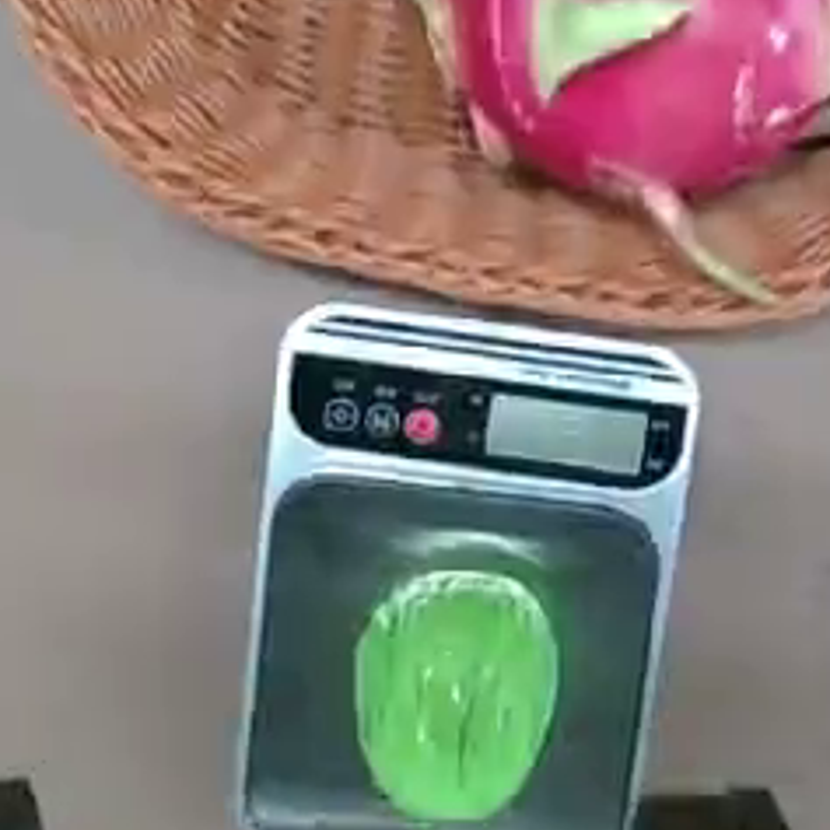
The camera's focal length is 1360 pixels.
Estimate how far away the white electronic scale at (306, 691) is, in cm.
47.6
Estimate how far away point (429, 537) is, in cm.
47.6
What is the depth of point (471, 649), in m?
0.412
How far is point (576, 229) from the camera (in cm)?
44.3
